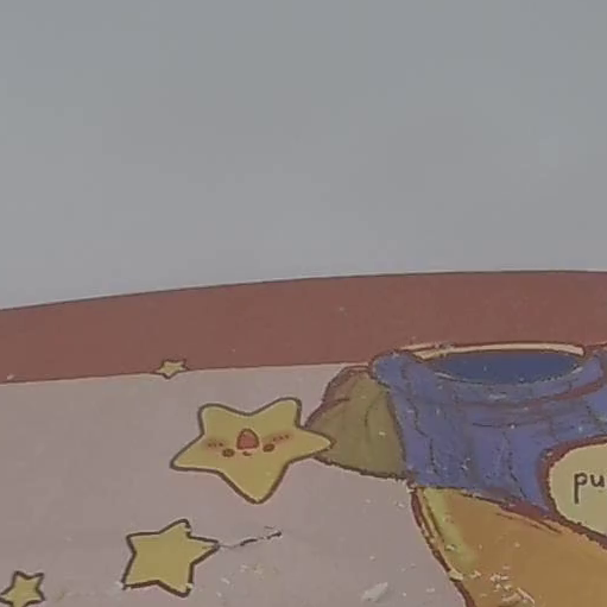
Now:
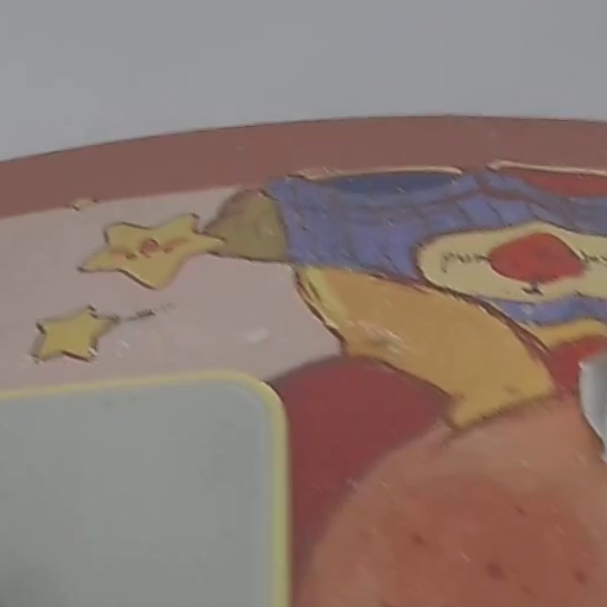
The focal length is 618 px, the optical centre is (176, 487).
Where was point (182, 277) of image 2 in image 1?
[286, 489]
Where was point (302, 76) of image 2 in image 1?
[408, 227]
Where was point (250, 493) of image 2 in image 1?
out of view
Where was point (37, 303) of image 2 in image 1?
[125, 507]
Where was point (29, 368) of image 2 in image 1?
[118, 597]
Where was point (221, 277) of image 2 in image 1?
[330, 494]
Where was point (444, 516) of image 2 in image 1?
out of view
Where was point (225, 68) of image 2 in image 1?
[325, 216]
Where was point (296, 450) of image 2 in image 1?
out of view
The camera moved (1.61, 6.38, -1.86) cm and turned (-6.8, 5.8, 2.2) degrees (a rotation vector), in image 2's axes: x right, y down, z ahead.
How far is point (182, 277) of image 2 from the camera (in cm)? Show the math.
In image 1: (286, 489)
Lens distortion: too large to triangulate
Depth: about 26.4 cm
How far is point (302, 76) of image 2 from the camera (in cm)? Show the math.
In image 1: (408, 227)
Lens distortion: too large to triangulate
Depth: about 33.9 cm
